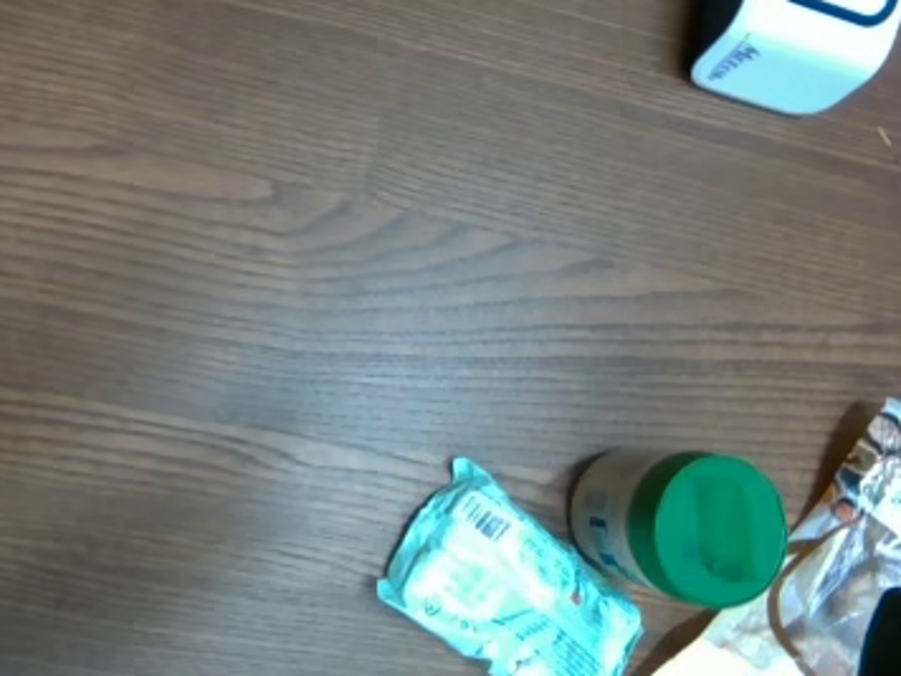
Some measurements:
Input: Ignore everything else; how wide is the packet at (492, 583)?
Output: Best guess: 7 centimeters.
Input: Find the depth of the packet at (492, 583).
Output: Looks like 39 centimeters.
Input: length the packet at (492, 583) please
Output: About 12 centimeters, I think.
